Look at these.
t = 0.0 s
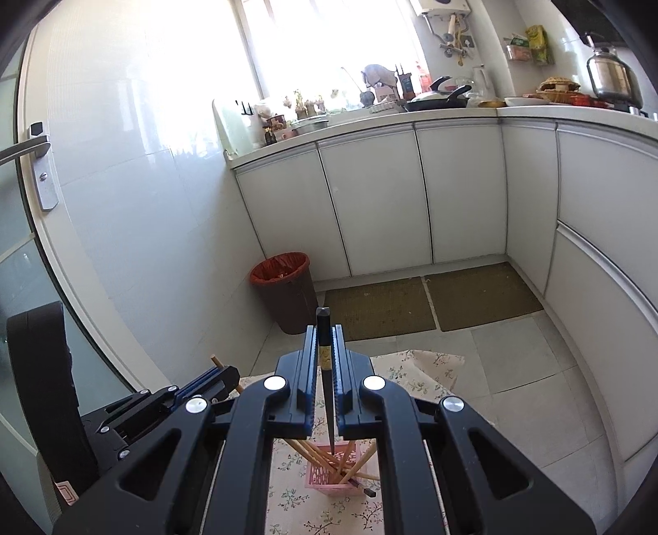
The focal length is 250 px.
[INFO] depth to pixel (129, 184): 20 inches.
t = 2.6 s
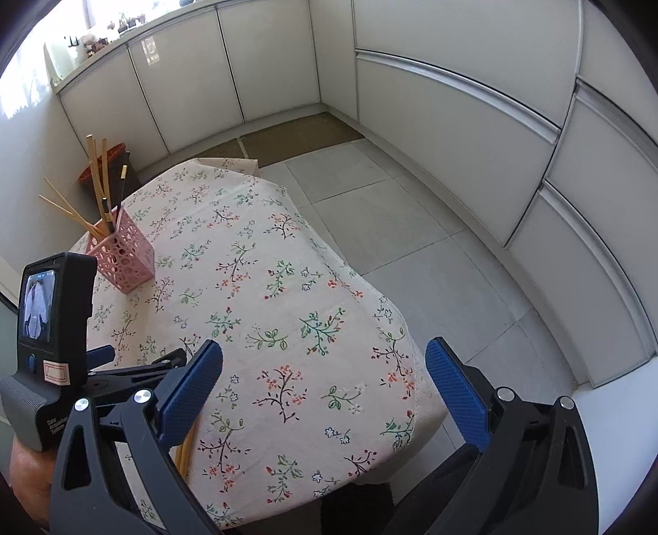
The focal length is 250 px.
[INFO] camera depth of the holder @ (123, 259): 11 inches.
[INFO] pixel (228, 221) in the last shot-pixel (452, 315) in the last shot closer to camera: Pixel (228, 221) in the last shot.
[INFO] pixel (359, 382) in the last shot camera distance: 9 inches.
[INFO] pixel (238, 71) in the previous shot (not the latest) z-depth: 43 inches.
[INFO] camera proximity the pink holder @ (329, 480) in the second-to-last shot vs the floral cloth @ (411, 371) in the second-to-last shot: The pink holder.
